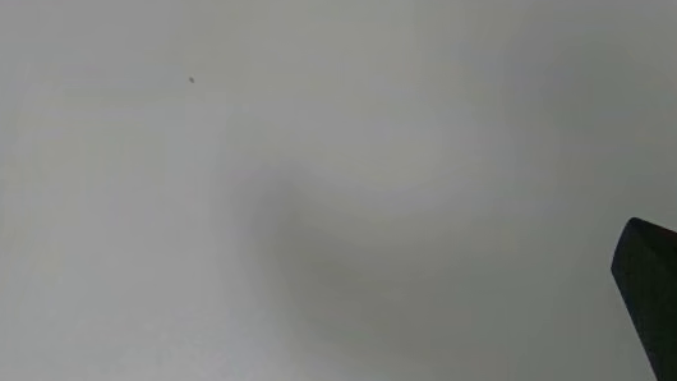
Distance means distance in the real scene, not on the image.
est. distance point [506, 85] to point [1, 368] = 18.4 cm
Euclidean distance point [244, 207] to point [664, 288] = 16.5 cm
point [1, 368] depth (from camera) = 25.5 cm
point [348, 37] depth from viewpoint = 27.4 cm
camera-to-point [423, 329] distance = 25.5 cm
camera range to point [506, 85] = 27.0 cm
